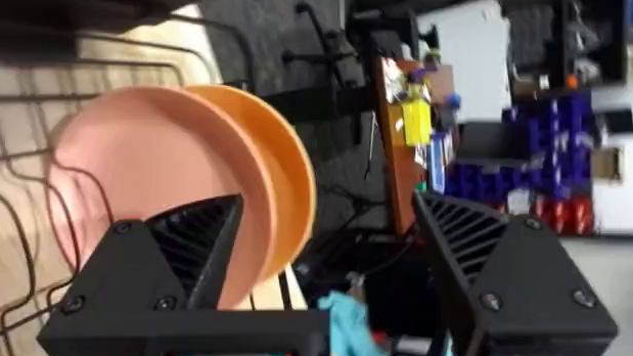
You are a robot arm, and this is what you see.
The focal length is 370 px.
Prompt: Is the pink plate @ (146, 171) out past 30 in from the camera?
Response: no

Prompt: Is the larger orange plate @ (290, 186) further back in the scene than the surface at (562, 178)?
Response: no

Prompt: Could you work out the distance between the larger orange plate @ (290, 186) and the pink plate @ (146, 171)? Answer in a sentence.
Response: The Euclidean distance from the larger orange plate @ (290, 186) to the pink plate @ (146, 171) measures 11.4 cm.

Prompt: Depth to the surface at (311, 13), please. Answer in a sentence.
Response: Looking through the camera, the surface at (311, 13) is about 251.7 cm away.

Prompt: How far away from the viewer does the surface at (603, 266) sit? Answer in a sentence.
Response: The surface at (603, 266) lies at roughly 275.1 cm from the camera.

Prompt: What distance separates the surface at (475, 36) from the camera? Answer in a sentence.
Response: The surface at (475, 36) appears at a camera distance of 343.4 cm.

